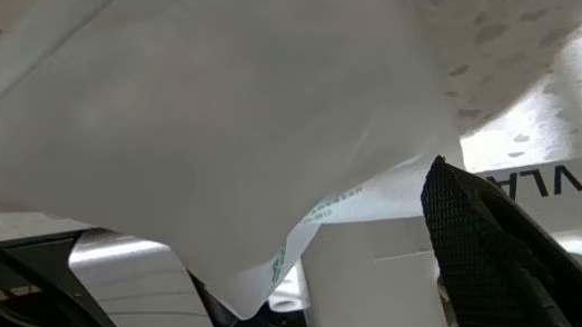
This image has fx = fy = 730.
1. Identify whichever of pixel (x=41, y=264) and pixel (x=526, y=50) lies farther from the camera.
Pixel (x=41, y=264).
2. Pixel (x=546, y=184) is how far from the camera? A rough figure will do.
Approximately 30 centimeters.
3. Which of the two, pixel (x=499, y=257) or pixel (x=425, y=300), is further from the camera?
Pixel (x=425, y=300).
